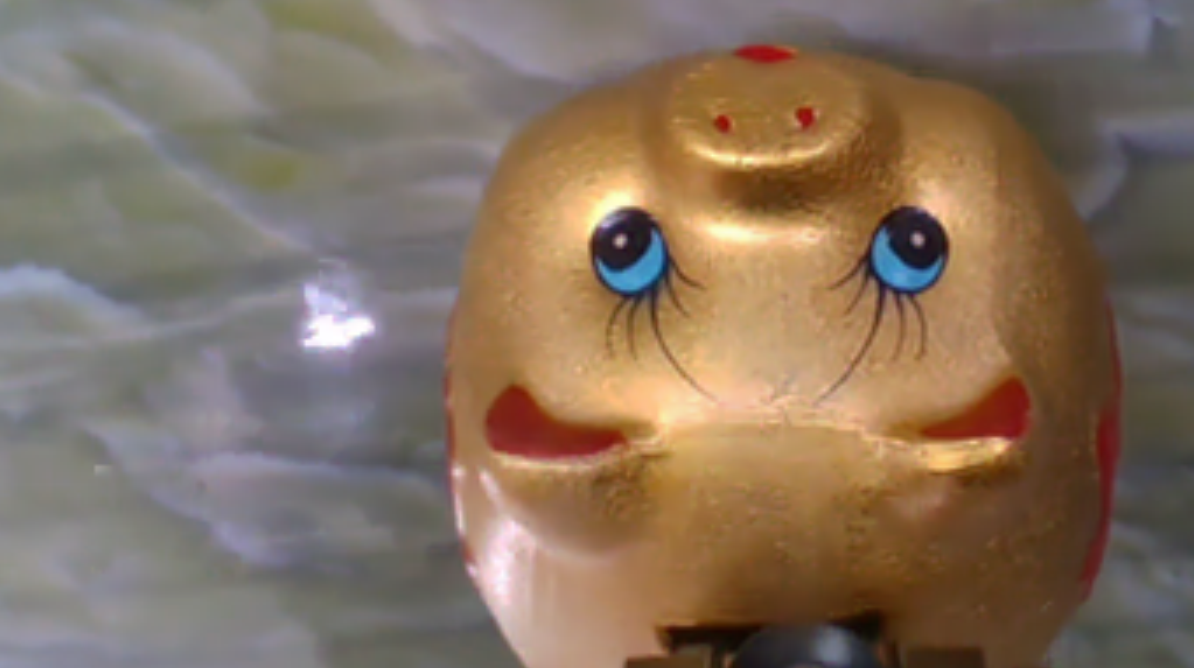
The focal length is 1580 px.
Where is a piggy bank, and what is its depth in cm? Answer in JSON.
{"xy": [779, 396], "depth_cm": 24.5}
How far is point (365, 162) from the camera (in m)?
0.345
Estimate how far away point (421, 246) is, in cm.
36.4
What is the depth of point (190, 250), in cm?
36.5
